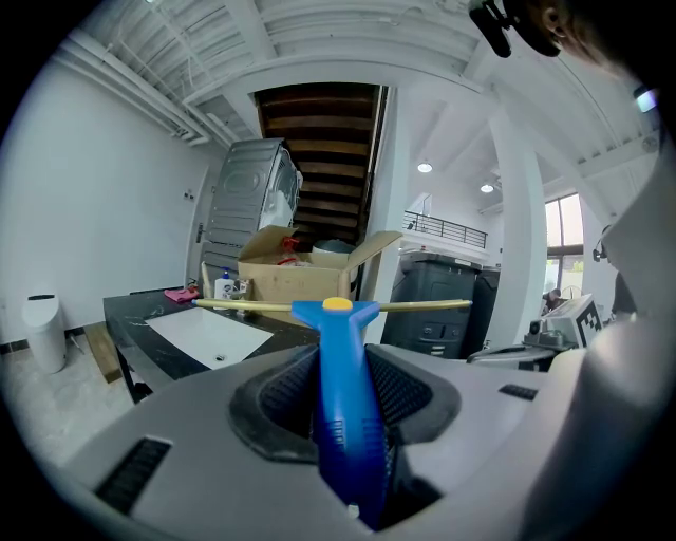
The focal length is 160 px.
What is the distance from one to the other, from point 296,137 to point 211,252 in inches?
61.51

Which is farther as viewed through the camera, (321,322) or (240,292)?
(240,292)

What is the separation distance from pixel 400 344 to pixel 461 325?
17.46 inches

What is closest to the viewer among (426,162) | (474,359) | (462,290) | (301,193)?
(474,359)

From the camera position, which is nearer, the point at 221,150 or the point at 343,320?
the point at 343,320

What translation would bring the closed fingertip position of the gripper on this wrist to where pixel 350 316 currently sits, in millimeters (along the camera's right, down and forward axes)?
(1, -17, 9)

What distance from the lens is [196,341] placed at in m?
0.36

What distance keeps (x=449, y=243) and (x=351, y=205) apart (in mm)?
5283

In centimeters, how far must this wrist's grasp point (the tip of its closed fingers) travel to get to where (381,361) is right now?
3.2

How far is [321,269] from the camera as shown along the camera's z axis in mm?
613

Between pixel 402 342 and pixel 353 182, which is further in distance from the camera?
pixel 353 182

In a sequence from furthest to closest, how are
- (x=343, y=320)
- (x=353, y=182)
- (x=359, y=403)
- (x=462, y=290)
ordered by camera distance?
(x=353, y=182) → (x=462, y=290) → (x=343, y=320) → (x=359, y=403)

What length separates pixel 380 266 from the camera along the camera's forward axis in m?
0.85

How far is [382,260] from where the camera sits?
0.85m

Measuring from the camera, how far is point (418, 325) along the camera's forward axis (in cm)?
90.6

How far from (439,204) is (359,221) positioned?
5.08m

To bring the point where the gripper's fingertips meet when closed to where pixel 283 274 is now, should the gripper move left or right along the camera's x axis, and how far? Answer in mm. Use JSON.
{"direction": "left", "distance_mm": 240}

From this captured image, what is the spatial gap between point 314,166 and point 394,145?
3.965 ft

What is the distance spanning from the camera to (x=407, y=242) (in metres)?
5.62

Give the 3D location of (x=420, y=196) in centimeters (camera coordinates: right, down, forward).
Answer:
(315.6, -280.6, 542.8)

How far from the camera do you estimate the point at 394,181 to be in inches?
32.83

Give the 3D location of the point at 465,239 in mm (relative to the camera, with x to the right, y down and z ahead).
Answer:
(5130, -1198, 5427)

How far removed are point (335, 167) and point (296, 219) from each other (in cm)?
106.1

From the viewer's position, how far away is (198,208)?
1.96 meters

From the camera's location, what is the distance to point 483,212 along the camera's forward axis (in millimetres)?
5156

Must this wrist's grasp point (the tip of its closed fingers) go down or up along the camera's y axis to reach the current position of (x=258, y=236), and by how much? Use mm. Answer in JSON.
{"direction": "up", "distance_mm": 207}

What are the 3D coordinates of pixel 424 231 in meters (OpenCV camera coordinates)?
(3.274, -1.420, 5.621)
